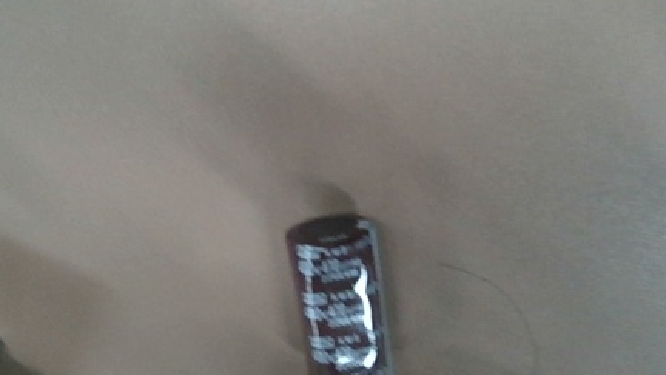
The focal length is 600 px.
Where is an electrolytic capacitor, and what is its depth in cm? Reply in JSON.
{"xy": [338, 310], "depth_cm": 19.7}
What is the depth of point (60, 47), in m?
0.207
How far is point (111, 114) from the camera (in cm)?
21.3
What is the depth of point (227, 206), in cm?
21.9
